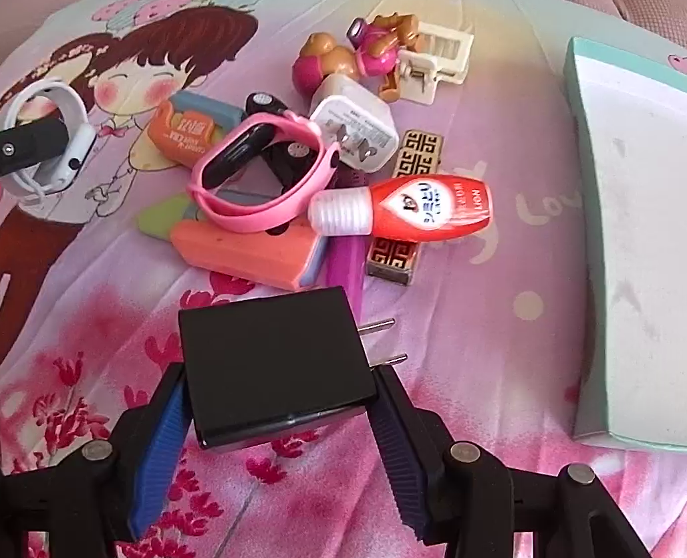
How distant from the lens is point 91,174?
0.229m

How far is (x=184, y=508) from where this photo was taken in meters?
0.139

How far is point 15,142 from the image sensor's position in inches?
4.56

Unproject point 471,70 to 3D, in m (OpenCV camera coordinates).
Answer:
(0.088, -0.132, 0.234)

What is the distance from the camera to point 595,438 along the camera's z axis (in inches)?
5.01

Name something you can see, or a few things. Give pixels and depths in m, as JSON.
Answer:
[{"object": "red bottle", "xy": [409, 204], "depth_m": 0.158}, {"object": "shallow teal-rimmed box lid", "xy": [596, 220], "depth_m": 0.155}, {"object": "orange case", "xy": [188, 129], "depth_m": 0.206}, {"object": "pink watch", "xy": [263, 180], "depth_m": 0.210}, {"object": "black plug adapter", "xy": [270, 367], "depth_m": 0.107}, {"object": "white charger", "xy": [351, 124], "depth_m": 0.179}]

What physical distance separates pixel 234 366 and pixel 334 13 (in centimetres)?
28.5

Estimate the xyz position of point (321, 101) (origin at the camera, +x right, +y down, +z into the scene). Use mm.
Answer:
(-8, -80, 175)

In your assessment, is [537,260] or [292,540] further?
[537,260]

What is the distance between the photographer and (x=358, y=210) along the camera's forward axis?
0.516 ft

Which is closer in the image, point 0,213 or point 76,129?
point 76,129

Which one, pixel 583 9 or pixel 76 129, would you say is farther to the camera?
pixel 583 9

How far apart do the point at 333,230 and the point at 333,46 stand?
116mm

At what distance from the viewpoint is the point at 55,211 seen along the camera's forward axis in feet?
0.708

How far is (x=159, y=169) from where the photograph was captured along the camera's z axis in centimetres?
22.4

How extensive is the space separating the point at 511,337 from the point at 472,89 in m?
0.153

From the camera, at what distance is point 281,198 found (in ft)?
0.520

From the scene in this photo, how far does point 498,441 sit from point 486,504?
0.295 ft
